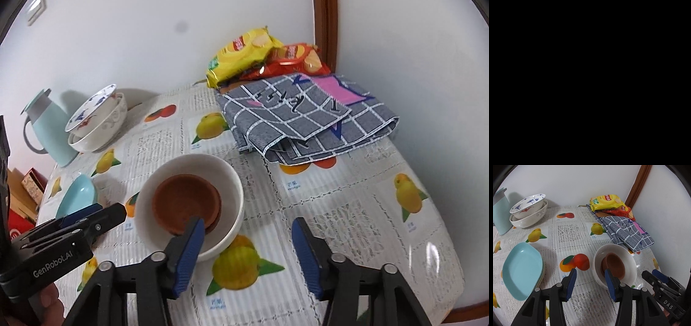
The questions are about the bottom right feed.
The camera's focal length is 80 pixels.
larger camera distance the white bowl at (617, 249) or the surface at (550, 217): The surface at (550, 217).
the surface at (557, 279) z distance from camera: 17.1 cm.
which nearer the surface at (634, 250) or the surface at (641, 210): The surface at (634, 250).
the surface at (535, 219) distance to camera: 21.4 cm.
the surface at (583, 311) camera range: 14.1 cm.
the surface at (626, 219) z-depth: 32.0 cm.
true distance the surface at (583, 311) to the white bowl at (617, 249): 18.5 cm.
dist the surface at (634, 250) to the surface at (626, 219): 16.1 cm.
